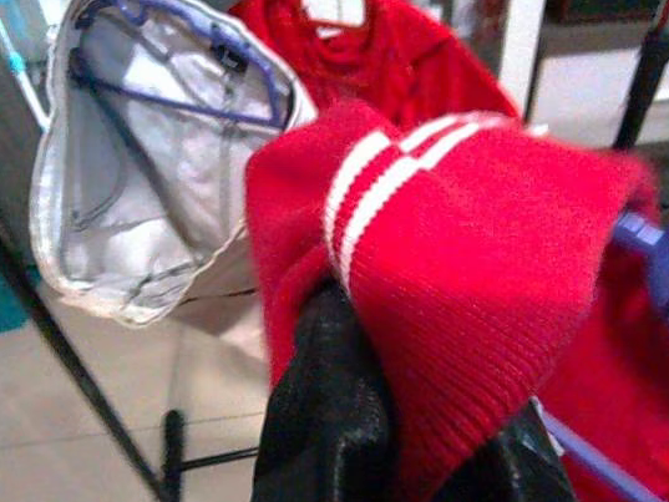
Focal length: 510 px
Q1. Tell me by how much the surface at [242, 115] is farther from the camera than the surface at [589, 246].
(a) 73.9 cm
(b) 34.9 cm
A1. b

Q2. 60 cm — is the surface at [461, 56] closer than that to the camera?
(a) Yes
(b) No
A2. a

Q3. Depth reading at the surface at [19, 285]?
(a) 77.6 cm
(b) 37.8 cm
(c) 26.3 cm
(d) 54.1 cm
A3. d

Q4. What depth does the camera see the surface at [121, 191] at?
(a) 54.4 cm
(b) 119.7 cm
(c) 263.2 cm
A4. a

Q5. How much distance separates the camera from the surface at [609, 194]?
(a) 14.0 cm
(b) 9.7 cm
(c) 6.7 cm
(d) 4.6 cm
A5. c

Q6. What is the depth value of the surface at [381, 140]?
(a) 7.1 cm
(b) 10.7 cm
A6. a

